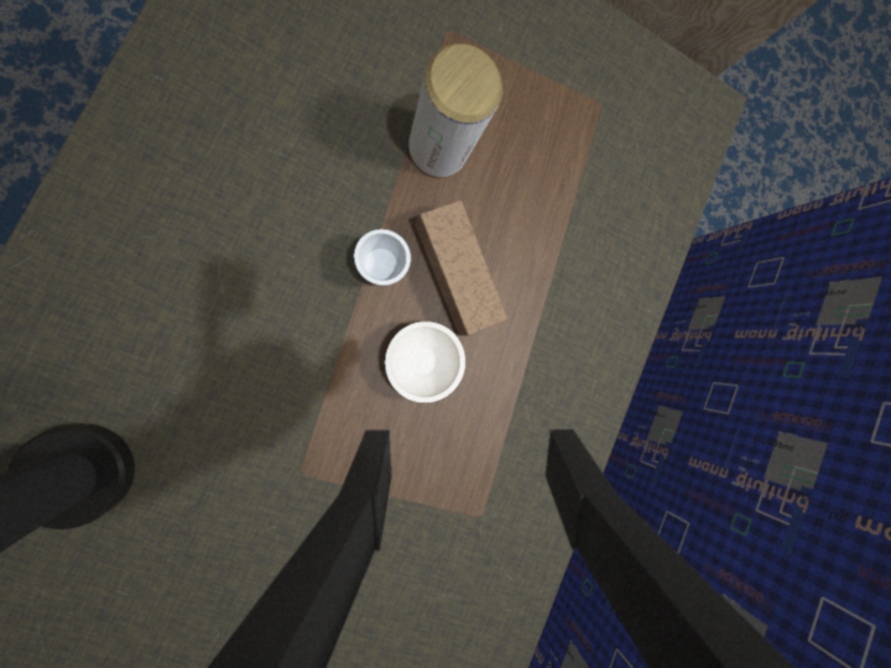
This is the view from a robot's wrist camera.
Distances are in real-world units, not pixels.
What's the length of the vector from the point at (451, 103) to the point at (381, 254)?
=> 16.2 centimeters
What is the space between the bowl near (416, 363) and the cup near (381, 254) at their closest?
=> 4.5 centimeters
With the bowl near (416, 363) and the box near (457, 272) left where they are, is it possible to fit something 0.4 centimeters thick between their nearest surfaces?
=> yes
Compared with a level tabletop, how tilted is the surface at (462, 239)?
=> 0 deg
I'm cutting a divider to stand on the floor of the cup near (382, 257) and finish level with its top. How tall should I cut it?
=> 3.7 centimeters
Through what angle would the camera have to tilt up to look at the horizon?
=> 78 deg
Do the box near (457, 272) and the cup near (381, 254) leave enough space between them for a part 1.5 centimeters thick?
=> yes
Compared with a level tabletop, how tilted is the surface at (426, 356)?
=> 1 deg
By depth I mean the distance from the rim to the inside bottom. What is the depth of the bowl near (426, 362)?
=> 2.8 centimeters
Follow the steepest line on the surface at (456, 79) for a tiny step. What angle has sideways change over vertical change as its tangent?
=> 90 deg
